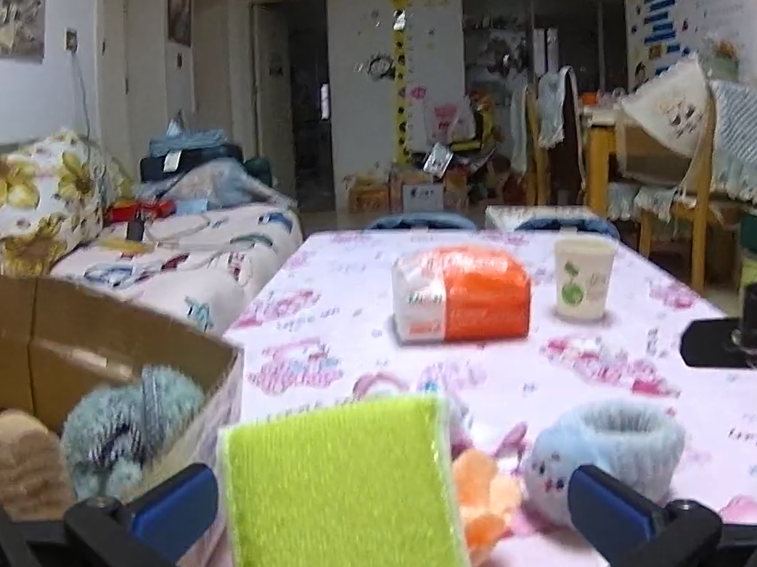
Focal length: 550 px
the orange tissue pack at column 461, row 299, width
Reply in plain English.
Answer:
The true width of the orange tissue pack at column 461, row 299 is 0.12 m.
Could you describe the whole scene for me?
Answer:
A table with a pink and white patterned cover fills the middle of a lived-in room, with a bright green cloth-like item, soft toys, a tissue pack and a cup on or near it. A cardboard box with plush toys sits at the left, and black and blue gripper fingers show at the bottom. Behind are a sofa or bed with a floral cushion, wooden chairs, and a wall with a yellow height chart.
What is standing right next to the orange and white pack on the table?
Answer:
A pale cup with a green design is next to it.
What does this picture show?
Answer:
It shows a robot gripper's view of a cluttered home, looking across a table with a patterned cover and assorted household items and soft toys.
